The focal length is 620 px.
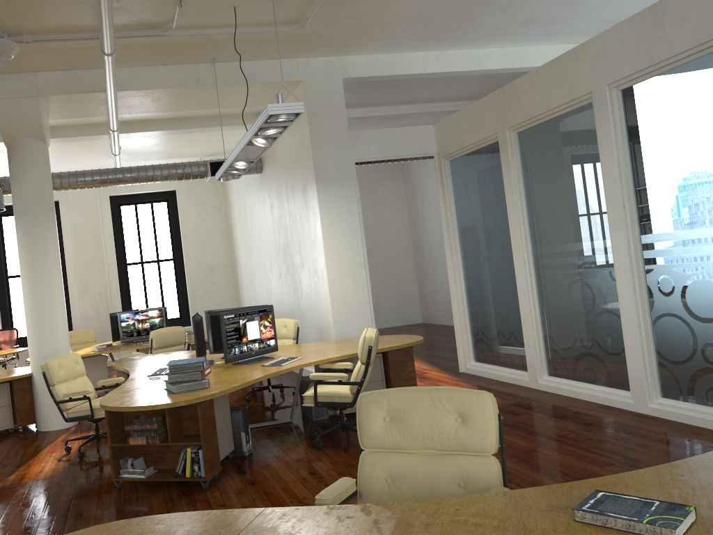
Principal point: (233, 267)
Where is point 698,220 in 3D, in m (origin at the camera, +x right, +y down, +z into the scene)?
(3.66, -0.37, 4.86)

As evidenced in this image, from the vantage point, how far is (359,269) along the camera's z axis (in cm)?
822

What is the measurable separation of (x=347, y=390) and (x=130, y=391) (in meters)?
1.94

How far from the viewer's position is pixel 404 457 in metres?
2.72

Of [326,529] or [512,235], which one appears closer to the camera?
[326,529]

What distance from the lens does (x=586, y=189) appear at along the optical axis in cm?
598

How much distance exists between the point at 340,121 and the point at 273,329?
3211mm

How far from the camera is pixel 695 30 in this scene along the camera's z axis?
4.63 m

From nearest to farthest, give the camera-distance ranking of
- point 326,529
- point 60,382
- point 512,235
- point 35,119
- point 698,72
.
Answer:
point 326,529, point 698,72, point 60,382, point 512,235, point 35,119

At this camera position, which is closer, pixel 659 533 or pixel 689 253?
pixel 659 533

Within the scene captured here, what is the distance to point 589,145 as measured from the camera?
19.3 ft

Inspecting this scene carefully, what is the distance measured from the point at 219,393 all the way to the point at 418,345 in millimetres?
7696

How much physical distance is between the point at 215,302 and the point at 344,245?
276 inches

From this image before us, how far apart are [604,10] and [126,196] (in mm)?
10192

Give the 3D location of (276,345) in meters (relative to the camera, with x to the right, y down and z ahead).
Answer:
(0.46, 0.85, 6.69)

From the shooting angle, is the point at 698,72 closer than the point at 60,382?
Yes

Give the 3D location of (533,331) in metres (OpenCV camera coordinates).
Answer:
(3.35, 0.71, 6.90)

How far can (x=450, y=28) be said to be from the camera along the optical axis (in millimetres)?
7784

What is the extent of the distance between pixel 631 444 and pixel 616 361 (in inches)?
52.5

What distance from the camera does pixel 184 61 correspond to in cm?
784

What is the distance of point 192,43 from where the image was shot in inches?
287

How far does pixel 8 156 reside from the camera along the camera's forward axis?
26.0ft

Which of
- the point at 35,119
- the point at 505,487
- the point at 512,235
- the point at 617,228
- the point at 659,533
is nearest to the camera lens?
the point at 659,533
